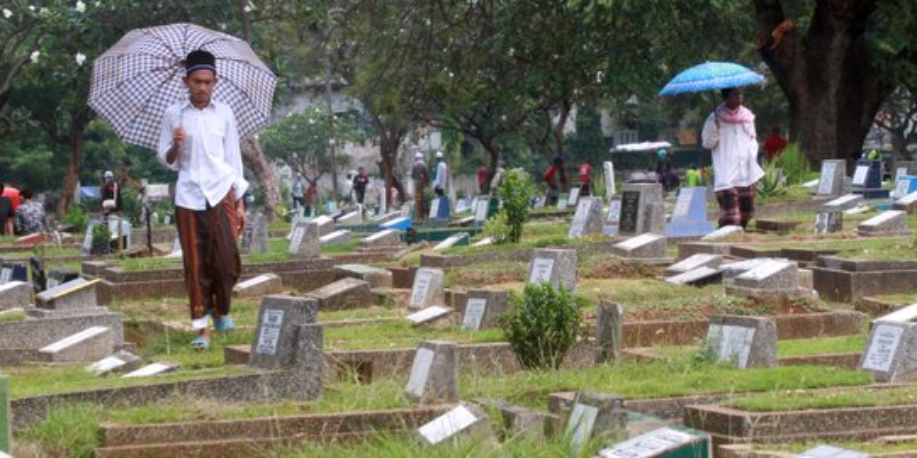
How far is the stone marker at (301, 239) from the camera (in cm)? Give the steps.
Edges: (303, 221), (303, 257)
Physical span across the view ≈ 33.0 cm
Apparent span = 257 − 221 = 36 px
Focal length ≈ 2000 px
Distance = focal length × physical span ÷ apparent span = 2000 × 33.0 ÷ 36 = 1833.3 cm
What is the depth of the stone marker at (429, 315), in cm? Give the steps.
Edges: (409, 323), (450, 307)
Physical span across the view ≈ 27.6 cm
Apparent span = √((450 − 409)² + (323 − 307)²) = 44 px
Distance = focal length × physical span ÷ apparent span = 2000 × 27.6 ÷ 44 = 1254.5 cm
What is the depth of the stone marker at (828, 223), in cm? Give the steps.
Edges: (814, 222), (842, 222)
Physical span across the view ≈ 24.3 cm
Apparent span = 842 − 814 = 28 px
Distance = focal length × physical span ÷ apparent span = 2000 × 24.3 ÷ 28 = 1735.7 cm
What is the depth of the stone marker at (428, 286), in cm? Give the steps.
Edges: (421, 267), (421, 309)
Physical span across the view ≈ 29.6 cm
Apparent span = 309 − 267 = 42 px
Distance = focal length × physical span ÷ apparent span = 2000 × 29.6 ÷ 42 = 1409.5 cm
